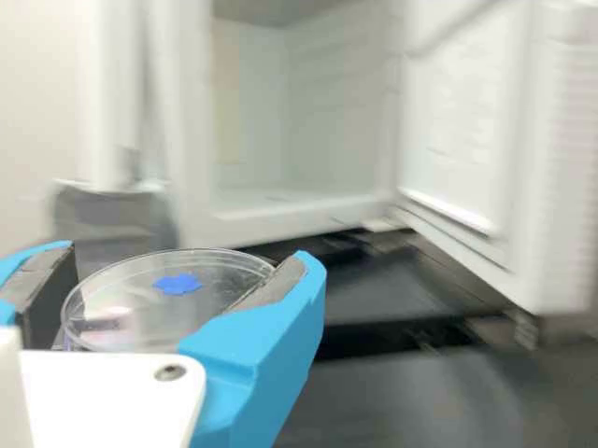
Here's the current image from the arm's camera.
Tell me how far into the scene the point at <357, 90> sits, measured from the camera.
About 0.596m.

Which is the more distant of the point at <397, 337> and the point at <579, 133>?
the point at <397, 337>

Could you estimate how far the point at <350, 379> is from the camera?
Close to 0.255m.

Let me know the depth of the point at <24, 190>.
Its depth is about 1.030m.

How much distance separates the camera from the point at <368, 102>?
It's roughly 0.580m from the lens.

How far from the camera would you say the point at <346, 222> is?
Somewhere near 0.532m.

